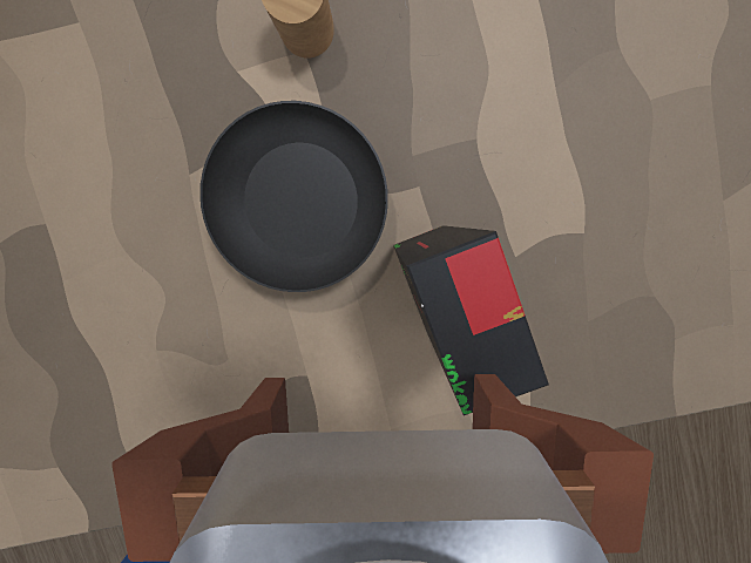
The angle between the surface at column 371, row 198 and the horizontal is 42 degrees.
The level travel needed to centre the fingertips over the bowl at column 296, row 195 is 8.5 centimeters.
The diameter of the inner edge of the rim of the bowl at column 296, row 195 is 9.9 centimeters.
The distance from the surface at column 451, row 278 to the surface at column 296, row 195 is 13.3 centimeters.
